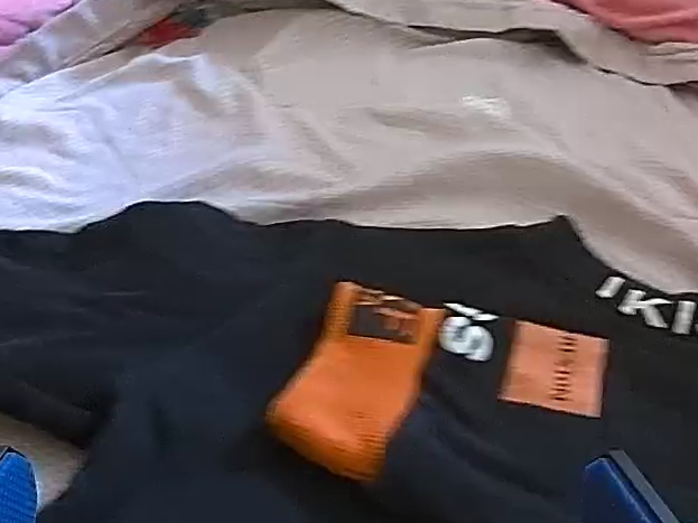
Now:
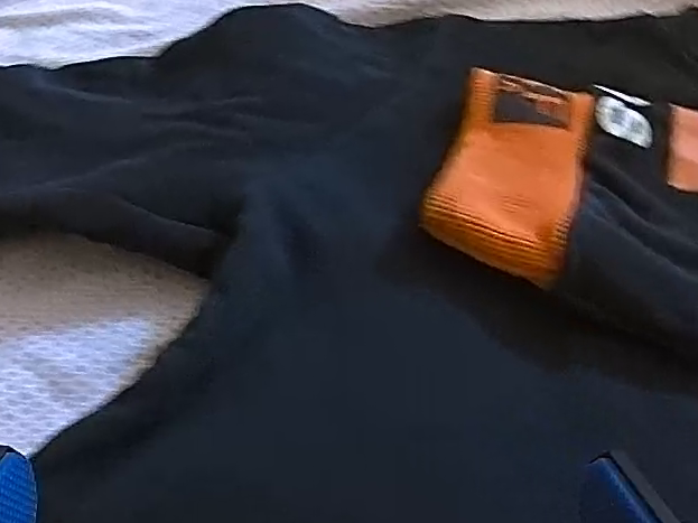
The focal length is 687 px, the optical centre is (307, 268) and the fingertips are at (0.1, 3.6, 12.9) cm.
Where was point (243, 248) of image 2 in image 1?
[115, 431]
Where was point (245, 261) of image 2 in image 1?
[115, 443]
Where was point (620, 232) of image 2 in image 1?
[435, 445]
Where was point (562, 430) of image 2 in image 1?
out of view
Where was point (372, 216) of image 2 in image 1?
[227, 412]
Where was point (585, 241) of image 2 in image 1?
[401, 453]
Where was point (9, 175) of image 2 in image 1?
out of view
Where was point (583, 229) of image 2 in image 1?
[402, 442]
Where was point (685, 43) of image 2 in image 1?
[547, 255]
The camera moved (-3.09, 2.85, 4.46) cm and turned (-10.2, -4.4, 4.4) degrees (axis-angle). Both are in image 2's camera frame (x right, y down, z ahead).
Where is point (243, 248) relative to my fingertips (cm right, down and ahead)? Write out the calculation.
In image 1: (115, 431)
Lens distortion: too large to triangulate
Estimated depth ~ 21.4 cm
Right of the camera = (x - centre x) * depth / focal length = (243 - 307) * 21.4 / 687 = -2.0 cm
Down from the camera = (y - centre y) * depth / focal length = (248 - 268) * 21.4 / 687 = -0.6 cm
From the fingertips = (right, down, depth) - fingertips = (-2.0, -0.6, 21.4) - (0.1, 3.6, 12.9) = (-2.1, -4.2, 8.5) cm
Would the fingertips close on that exact spot? no
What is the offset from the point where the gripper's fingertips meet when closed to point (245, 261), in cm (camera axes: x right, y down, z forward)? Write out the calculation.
In image 1: (115, 443)
Lens distortion: too large to triangulate
Estimated depth ~ 21.2 cm
Right of the camera = (x - centre x) * depth / focal length = (245 - 307) * 21.2 / 687 = -1.9 cm
Down from the camera = (y - centre y) * depth / focal length = (261 - 268) * 21.2 / 687 = -0.2 cm
From the fingertips = (right, down, depth) - fingertips = (-1.9, -0.2, 21.2) - (0.1, 3.6, 12.9) = (-2.0, -3.8, 8.3) cm
Would the fingertips close on that exact spot? no
